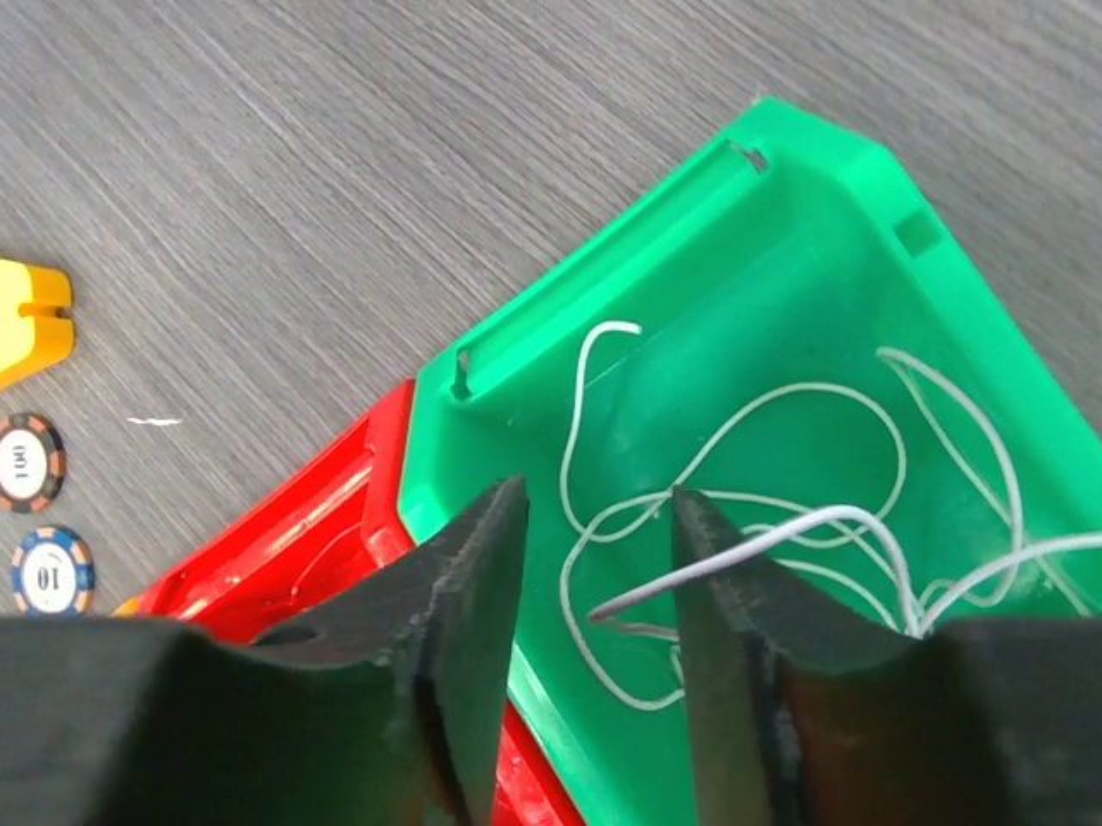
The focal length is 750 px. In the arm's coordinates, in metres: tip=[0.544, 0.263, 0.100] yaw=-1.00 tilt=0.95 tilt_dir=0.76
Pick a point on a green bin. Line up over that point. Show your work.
Green bin: pixel (786, 265)
Where the gripper would land: (667, 482)
Error right in the picture: about 0.036 m
Error up in the picture: about 0.062 m
Picture right, in the arm's axes = (cos(yaw), sin(yaw)) = (cos(-1.00), sin(-1.00)) = (0.540, -0.841)
Picture up, in the arm's axes = (-sin(yaw), cos(yaw)) = (0.841, 0.540)
Move = error right * picture right + error up * picture up = 0.036 * (0.540, -0.841) + 0.062 * (0.841, 0.540) = (0.072, 0.003) m
Target = tip + move = (0.544, 0.263) + (0.072, 0.003) = (0.616, 0.266) m
Distance to move = sqrt(0.072^2 + 0.003^2) = 0.072 m
Lined up to begin with (within 0.02 m)? 0.072 >= 0.02, so no
